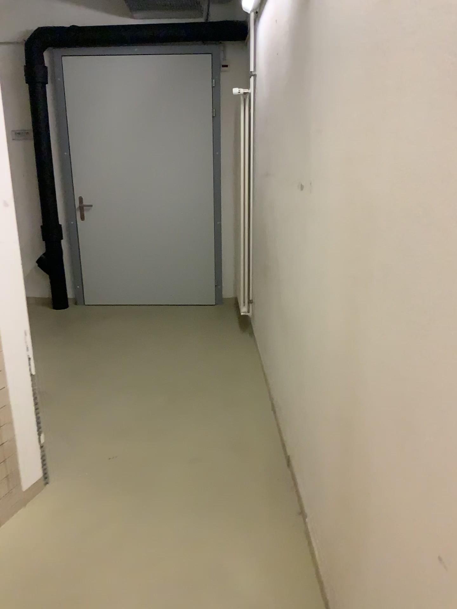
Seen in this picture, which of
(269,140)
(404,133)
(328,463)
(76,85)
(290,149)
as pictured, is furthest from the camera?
(76,85)

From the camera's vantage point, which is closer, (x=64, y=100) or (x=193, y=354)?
(x=193, y=354)

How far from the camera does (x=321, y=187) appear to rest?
1.63m

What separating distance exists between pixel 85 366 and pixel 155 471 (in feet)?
4.78

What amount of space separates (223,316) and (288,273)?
8.11ft

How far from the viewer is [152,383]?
3.39 metres

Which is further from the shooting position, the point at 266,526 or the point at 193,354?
the point at 193,354

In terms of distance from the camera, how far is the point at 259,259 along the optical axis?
345 cm

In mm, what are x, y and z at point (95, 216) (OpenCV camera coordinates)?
(-1283, -789, 4902)

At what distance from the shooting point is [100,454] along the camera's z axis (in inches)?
101

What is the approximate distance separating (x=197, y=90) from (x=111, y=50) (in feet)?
2.66

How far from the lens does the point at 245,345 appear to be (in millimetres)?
4062

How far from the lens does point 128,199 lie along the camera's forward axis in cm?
486

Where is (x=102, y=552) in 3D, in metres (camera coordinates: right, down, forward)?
(-0.48, 0.97, 1.92)

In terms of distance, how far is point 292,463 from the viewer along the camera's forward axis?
7.39 ft

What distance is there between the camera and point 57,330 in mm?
4438

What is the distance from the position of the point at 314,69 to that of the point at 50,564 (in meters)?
2.00

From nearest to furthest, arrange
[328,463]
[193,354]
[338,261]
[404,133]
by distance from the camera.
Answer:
[404,133]
[338,261]
[328,463]
[193,354]

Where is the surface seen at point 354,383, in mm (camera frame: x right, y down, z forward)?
(324, 217, 1289)

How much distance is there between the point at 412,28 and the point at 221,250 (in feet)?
13.2

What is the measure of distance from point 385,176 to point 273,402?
2.06 m

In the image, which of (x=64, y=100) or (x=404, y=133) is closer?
(x=404, y=133)

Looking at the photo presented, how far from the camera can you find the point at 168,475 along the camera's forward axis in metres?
2.39
